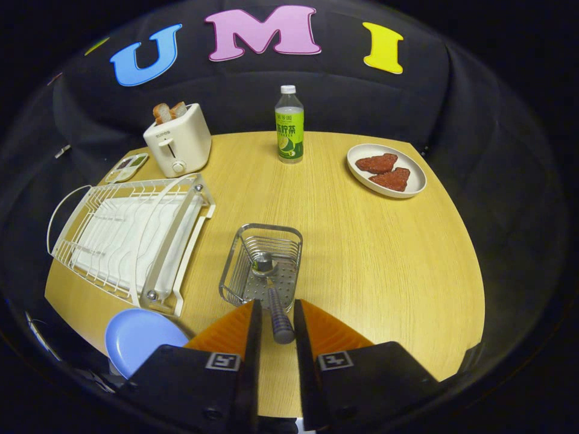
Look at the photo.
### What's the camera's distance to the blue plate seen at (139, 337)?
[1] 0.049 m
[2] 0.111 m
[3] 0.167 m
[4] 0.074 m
3

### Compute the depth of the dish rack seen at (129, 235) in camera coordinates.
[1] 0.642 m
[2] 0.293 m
2

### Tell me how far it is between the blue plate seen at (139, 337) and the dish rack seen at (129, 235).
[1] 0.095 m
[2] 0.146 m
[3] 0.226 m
3

